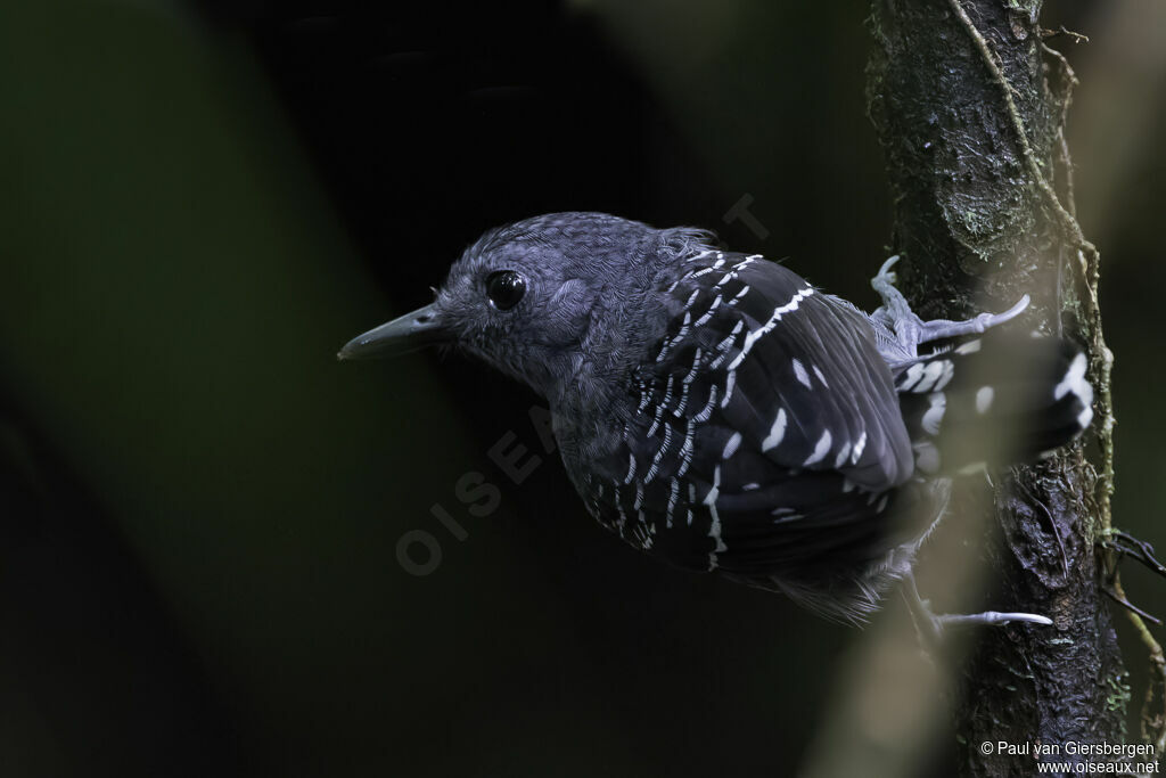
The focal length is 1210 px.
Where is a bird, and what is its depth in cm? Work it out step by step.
Location: (746, 399)
Edges: (350, 341), (1050, 451)
Apparent span = sqrt((1050 - 350)**2 + (451 - 341)**2) = 709 px
Real span ~ 10.8 cm
Distance from the camera = focal length * real span / apparent span = 1210 * 10.8 / 709 = 18.4 cm
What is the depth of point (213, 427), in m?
0.23
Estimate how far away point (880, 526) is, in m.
0.18
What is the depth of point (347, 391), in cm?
23.4
